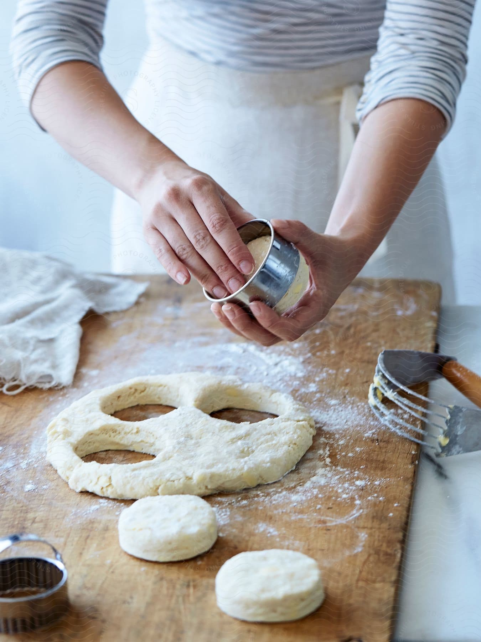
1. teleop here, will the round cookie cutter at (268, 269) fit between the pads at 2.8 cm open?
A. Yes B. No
B
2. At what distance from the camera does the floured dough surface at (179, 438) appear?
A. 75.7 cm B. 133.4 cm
A
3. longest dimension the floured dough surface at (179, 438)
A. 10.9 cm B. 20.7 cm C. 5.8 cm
B
